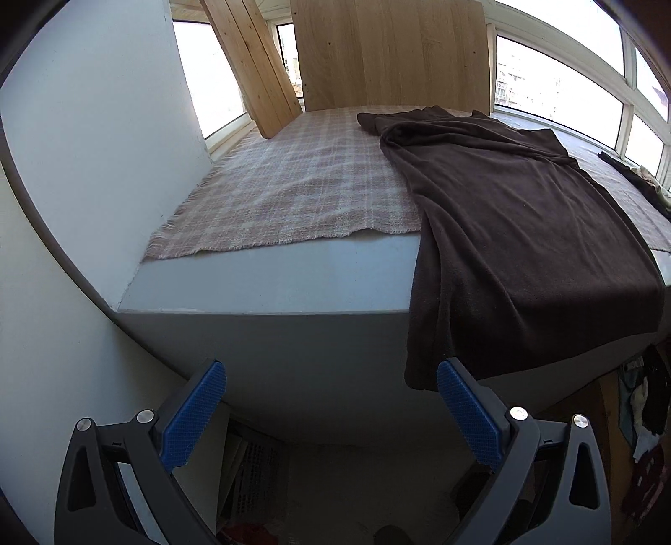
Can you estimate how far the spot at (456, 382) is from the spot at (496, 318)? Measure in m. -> 0.090
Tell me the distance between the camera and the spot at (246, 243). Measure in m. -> 0.226
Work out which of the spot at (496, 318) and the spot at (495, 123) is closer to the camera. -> spot at (496, 318)
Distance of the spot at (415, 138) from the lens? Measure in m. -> 0.332
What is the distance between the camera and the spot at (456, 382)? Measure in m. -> 0.088
